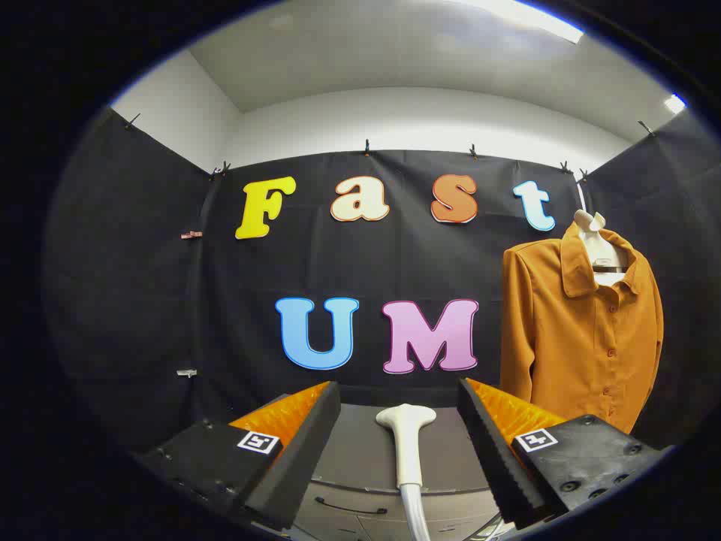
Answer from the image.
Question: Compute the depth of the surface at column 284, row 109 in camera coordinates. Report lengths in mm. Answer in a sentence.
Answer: Seen from the camera, the surface at column 284, row 109 lies at a depth of 1267 mm.

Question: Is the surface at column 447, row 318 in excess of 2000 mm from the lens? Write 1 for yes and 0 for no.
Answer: 0

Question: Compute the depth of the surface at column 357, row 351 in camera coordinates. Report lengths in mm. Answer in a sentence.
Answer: By my estimate, the surface at column 357, row 351 is 903 mm from the camera.

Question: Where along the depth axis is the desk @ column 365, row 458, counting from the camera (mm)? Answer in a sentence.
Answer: The distance from the camera to the desk @ column 365, row 458 comes out to 299 mm.

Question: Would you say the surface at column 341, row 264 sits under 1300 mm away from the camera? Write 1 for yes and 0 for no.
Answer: 1

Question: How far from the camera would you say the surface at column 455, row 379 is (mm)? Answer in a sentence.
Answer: The surface at column 455, row 379 appears at a camera distance of 809 mm.

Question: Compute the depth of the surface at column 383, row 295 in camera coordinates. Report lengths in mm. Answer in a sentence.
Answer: The distance from the camera to the surface at column 383, row 295 is 931 mm.

